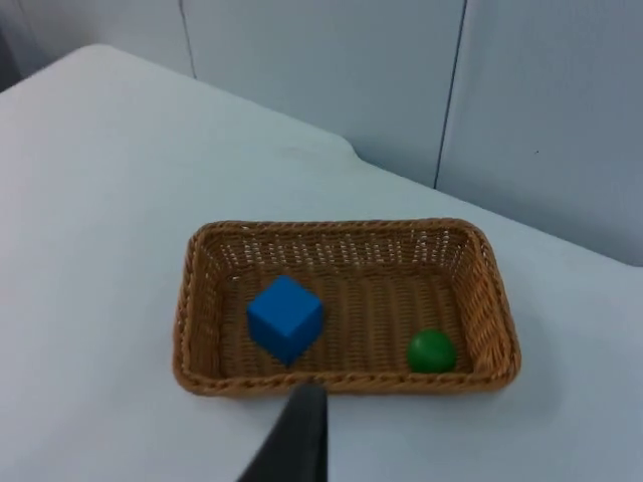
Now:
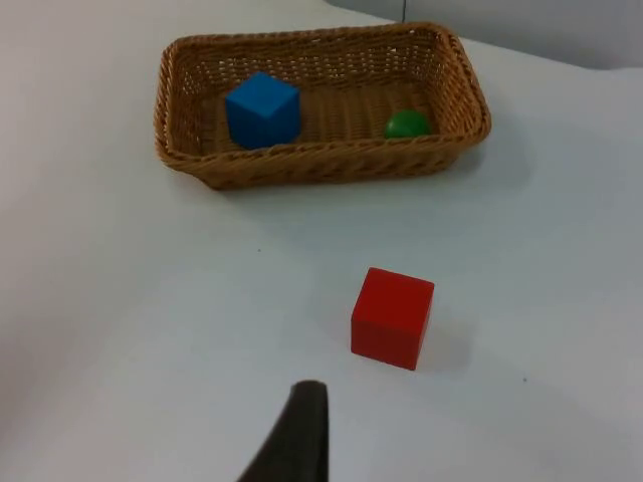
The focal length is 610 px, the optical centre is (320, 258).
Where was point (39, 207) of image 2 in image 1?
[51, 403]
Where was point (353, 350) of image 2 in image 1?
out of view
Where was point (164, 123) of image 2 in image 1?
[183, 333]
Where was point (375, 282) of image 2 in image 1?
out of view
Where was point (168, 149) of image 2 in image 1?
[184, 368]
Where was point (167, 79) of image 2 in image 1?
[190, 276]
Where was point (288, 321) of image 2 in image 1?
out of view
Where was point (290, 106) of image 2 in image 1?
[313, 318]
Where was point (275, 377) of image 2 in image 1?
out of view
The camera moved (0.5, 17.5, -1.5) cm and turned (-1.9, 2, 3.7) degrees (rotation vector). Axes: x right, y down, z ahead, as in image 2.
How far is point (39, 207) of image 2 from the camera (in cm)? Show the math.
Same point in image 1: (51, 403)
Lens distortion: small
Corrected for the turn = (51, 403) rotated by (1.9, -2, -3.7) degrees = (37, 402)
Parallax in y = 402 - 207 = 195 px
Pixels from centre = 402 - 258 = 144 px
Depth = (focal length * move down - pixels from centre * move ahead) / parallax = (610 * 17.5 - 144 * (-1.5)) / 195 = (10675 - (-216)) / 195 = 10891 / 195 = 55.9 cm
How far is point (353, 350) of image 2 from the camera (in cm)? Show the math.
Same point in image 1: out of view, so can't triangulate
Estimated depth ≈ 45.3 cm
